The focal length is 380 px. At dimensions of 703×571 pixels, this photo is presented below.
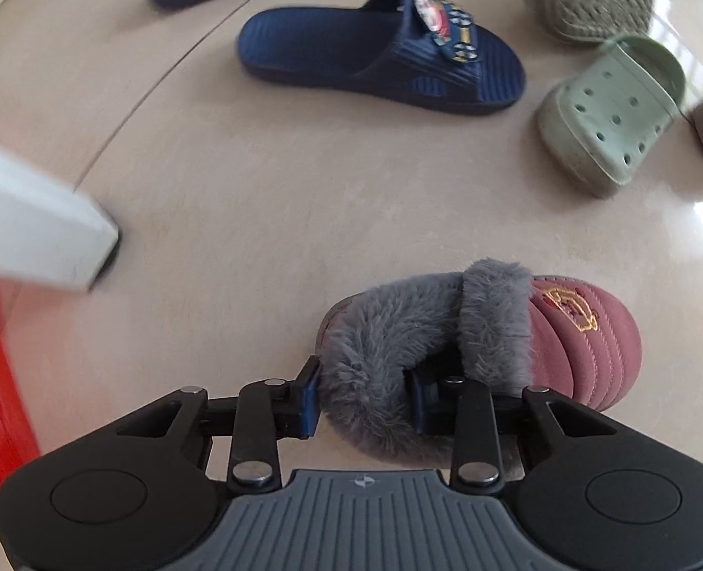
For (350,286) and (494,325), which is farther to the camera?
(350,286)

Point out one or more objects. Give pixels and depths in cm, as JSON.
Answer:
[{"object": "pink slipper", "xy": [582, 335], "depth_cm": 14.5}]

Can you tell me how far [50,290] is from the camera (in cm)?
24.4

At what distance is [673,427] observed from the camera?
0.658 feet

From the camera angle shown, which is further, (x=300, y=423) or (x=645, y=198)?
(x=645, y=198)

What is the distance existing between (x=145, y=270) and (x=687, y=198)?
0.419 metres

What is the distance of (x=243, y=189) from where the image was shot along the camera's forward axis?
0.236 m

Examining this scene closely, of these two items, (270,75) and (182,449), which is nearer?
(182,449)

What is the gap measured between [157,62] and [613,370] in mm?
387

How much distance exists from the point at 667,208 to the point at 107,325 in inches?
16.85

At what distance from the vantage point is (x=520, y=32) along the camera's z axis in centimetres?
23.7

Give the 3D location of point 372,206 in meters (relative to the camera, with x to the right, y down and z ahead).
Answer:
(0.013, -0.048, 0.228)

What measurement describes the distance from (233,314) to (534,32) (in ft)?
1.031

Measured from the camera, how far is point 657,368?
20.6 centimetres

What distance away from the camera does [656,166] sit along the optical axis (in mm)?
219

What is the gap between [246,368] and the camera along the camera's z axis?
0.226 meters

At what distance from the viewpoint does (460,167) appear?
0.744 feet

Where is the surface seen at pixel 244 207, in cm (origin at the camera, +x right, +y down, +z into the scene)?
(-6.8, -4.9, 23.4)
